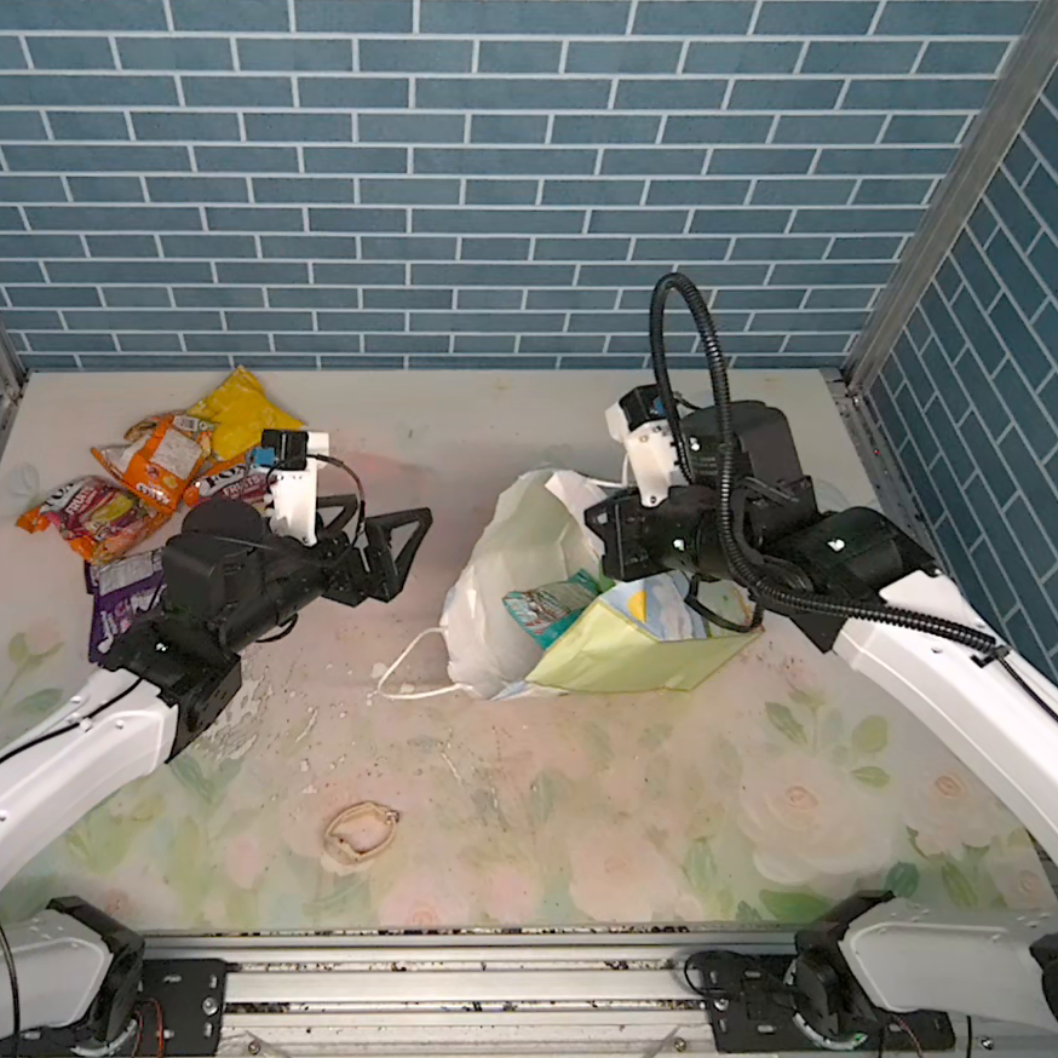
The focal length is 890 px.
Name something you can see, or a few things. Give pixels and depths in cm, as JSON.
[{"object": "aluminium base rail", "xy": [349, 996], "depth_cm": 76.9}, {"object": "beige rubber band", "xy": [341, 854], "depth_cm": 82.0}]
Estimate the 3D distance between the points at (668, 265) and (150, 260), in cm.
67.0
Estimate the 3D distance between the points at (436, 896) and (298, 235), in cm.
76.0
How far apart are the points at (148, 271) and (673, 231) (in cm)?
67.0
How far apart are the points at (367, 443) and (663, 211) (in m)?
0.471
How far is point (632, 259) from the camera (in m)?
1.145
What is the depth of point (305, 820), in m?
0.860
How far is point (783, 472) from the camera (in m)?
0.583
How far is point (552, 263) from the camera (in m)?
1.142
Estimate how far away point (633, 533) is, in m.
0.690
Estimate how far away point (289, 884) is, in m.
0.821
